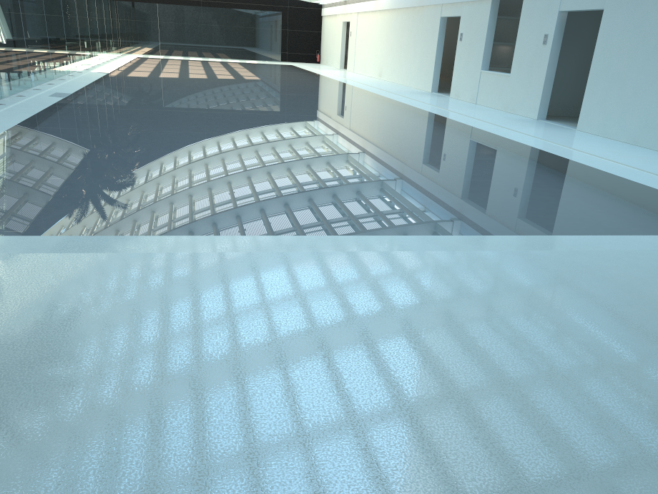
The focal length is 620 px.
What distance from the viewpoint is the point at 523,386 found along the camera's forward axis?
300cm

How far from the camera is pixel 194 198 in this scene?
21.3 ft

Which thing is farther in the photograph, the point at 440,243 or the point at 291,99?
the point at 291,99

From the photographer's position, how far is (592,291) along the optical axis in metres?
4.38

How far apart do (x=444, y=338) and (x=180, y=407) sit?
5.13 ft

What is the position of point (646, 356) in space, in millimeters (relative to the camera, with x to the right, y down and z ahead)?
(1751, 601, 3409)

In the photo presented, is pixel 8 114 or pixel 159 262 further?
pixel 8 114

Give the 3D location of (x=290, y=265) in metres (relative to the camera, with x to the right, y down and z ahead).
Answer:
(-0.28, 0.13, 4.54)

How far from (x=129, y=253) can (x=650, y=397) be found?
348 cm

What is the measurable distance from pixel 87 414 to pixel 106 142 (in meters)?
7.58

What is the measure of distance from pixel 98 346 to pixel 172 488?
4.13ft

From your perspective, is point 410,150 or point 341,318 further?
point 410,150

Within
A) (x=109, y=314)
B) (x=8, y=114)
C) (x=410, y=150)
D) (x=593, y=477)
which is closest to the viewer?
(x=593, y=477)

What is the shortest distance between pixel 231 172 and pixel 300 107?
27.0 ft

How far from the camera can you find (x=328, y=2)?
39.3 meters

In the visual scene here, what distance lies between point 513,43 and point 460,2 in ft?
6.86

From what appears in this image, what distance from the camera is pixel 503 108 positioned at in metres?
17.5

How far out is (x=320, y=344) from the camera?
3316 millimetres

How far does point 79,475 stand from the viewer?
7.06 feet

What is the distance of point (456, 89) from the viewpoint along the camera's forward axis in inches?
811

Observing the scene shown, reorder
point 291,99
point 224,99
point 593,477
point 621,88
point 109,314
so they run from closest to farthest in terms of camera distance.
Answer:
point 593,477 < point 109,314 < point 621,88 < point 224,99 < point 291,99

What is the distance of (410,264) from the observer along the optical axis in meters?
4.72

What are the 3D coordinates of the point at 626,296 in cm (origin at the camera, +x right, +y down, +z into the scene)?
(205, 34, 433)
